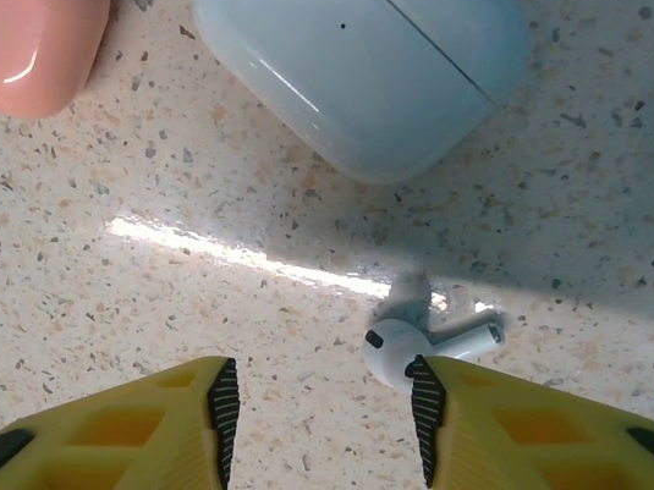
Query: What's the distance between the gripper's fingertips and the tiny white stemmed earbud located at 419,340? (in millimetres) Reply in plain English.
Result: From the end effector fingertips to the tiny white stemmed earbud located at 419,340 it is 33 mm.
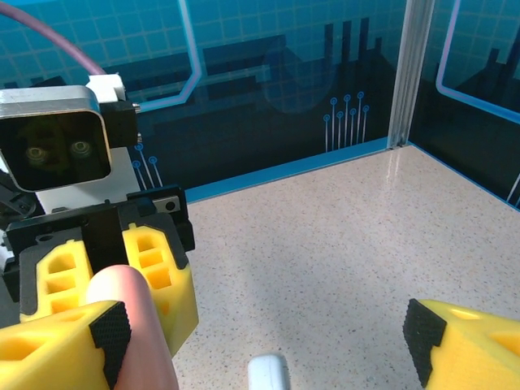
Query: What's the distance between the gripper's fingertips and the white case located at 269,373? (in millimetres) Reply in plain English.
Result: From the end effector fingertips to the white case located at 269,373 it is 341 mm.
